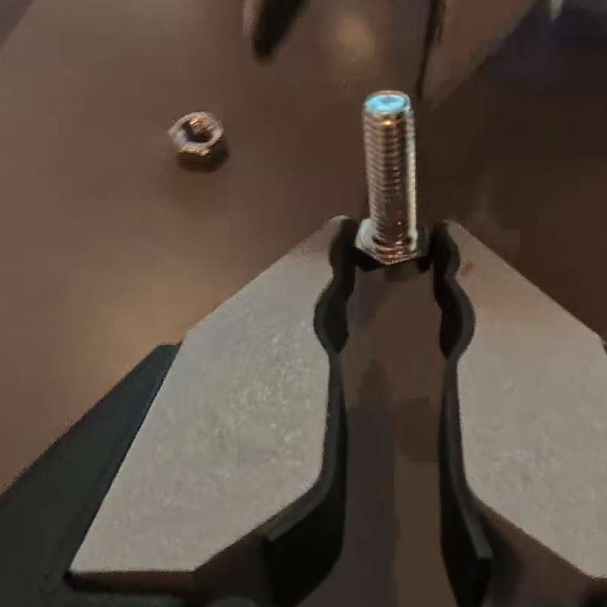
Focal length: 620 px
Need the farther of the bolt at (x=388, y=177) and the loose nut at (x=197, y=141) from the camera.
The loose nut.
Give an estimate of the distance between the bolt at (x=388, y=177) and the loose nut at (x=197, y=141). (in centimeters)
12.6 cm.
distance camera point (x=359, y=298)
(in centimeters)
19.9 cm.
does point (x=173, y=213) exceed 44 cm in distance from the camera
No.
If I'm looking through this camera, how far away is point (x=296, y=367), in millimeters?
93 mm.
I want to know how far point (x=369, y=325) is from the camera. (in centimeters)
19.4 cm.
